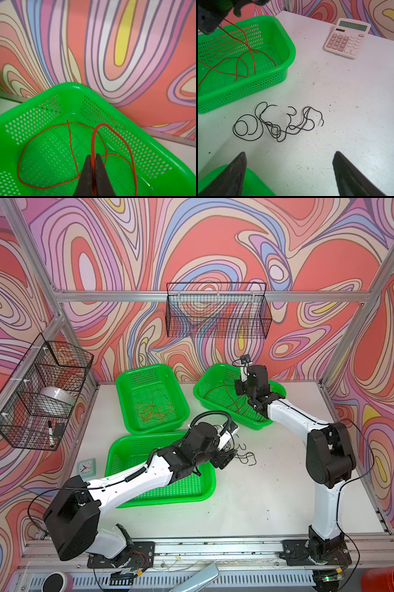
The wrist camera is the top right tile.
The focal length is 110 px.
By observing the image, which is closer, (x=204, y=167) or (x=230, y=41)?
(x=204, y=167)

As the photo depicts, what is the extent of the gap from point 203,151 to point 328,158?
1.032ft

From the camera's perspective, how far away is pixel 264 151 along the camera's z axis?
267 millimetres

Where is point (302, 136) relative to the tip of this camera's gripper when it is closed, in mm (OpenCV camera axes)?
(22, 41, 185)

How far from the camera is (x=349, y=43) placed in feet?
1.319

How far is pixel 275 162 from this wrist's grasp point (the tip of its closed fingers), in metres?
0.188

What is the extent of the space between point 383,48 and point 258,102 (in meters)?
0.466

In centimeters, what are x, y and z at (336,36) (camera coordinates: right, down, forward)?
(15.0, -21.7, 42.0)

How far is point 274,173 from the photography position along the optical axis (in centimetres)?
24.4

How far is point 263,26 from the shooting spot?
15.47 inches

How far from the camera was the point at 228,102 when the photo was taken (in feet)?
1.053

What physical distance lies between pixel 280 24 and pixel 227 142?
14.25 inches

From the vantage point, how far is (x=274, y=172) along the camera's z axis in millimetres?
245

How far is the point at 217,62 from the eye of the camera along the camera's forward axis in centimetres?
41.2

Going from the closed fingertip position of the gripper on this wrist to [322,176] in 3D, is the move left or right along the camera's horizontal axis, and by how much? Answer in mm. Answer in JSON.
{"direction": "right", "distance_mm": 62}

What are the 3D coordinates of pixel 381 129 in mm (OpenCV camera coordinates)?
(207, 72, 279)

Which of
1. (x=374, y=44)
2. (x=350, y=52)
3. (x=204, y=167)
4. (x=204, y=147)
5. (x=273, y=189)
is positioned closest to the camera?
(x=273, y=189)

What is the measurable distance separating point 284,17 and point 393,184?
2.248ft

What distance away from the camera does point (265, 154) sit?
26.3cm

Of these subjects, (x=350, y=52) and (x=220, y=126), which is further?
(x=350, y=52)

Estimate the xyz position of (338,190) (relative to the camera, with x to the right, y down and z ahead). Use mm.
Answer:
(32, 66, 86)

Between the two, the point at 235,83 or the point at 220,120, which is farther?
the point at 220,120

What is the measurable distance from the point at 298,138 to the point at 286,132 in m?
0.033

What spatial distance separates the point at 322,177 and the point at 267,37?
1.487 feet

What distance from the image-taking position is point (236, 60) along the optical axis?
0.414 metres

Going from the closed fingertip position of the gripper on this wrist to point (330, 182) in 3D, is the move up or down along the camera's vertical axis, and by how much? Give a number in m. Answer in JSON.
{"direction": "down", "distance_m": 0.114}

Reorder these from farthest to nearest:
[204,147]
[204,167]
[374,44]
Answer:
[374,44], [204,147], [204,167]
